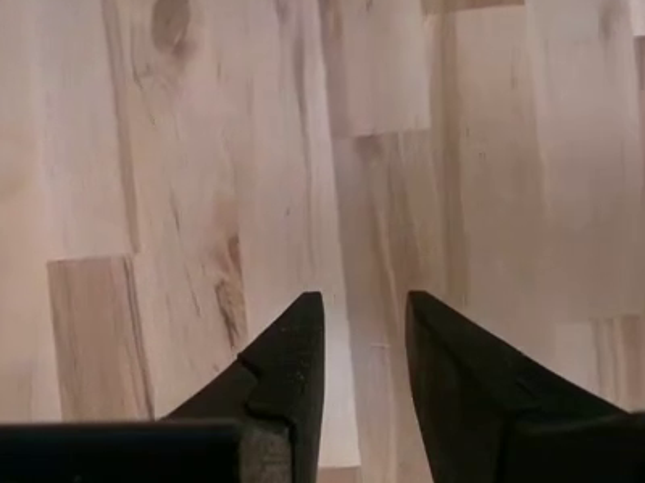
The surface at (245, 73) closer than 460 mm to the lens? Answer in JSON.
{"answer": true}
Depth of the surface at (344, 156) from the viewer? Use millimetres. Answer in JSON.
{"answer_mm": 227}
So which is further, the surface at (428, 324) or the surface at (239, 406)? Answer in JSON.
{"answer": "surface at (428, 324)"}
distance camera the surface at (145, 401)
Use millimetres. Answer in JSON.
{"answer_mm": 234}
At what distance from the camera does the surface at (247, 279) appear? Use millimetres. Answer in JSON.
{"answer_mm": 230}
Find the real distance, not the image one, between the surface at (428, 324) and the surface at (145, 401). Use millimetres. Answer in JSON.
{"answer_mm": 184}
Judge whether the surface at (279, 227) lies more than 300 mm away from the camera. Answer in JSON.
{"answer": false}
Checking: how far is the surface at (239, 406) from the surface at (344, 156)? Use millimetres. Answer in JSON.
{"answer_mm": 176}
